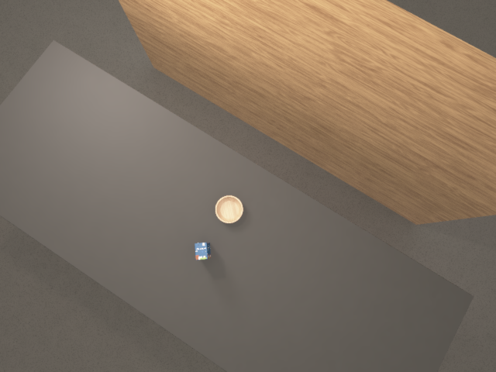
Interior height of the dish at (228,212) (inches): 0.7
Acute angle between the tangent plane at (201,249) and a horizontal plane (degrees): 0
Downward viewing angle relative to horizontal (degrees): 80
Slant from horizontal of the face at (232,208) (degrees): 0
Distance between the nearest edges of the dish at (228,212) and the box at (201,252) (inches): 3.1
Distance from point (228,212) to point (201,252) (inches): 6.7
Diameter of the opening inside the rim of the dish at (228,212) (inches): 3.2
